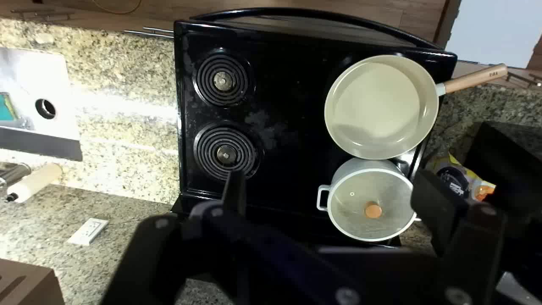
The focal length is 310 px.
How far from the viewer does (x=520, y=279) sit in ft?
0.378

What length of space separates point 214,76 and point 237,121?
14.6 cm

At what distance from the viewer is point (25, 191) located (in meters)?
1.026

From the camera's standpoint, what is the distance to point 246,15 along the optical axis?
883mm

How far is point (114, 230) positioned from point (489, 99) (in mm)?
1204

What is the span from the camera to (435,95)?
784 mm

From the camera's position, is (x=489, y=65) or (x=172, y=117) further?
(x=489, y=65)

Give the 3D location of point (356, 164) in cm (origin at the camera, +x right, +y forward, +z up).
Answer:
(23.7, 88.0, -3.2)

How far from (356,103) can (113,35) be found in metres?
0.732

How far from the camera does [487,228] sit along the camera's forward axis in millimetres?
105

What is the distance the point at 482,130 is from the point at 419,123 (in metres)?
0.218

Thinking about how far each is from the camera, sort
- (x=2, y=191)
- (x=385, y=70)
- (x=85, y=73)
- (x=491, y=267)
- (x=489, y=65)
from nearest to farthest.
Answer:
(x=491, y=267) < (x=385, y=70) < (x=85, y=73) < (x=2, y=191) < (x=489, y=65)

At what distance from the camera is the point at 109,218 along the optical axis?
3.474 ft

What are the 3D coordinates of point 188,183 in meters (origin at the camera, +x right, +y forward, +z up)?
(-0.289, 1.058, -0.102)

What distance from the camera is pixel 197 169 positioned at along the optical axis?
1.030 meters

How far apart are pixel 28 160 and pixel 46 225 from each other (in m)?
0.314

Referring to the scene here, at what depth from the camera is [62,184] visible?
119.5 centimetres

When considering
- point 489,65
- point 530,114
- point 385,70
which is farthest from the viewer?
point 489,65

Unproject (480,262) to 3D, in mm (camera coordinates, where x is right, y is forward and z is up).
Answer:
(56, 84, -30)

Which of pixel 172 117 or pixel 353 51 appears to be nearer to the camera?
pixel 353 51

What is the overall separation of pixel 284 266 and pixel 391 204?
0.872m

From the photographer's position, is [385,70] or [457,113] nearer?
[385,70]

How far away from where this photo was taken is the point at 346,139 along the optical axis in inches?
34.81
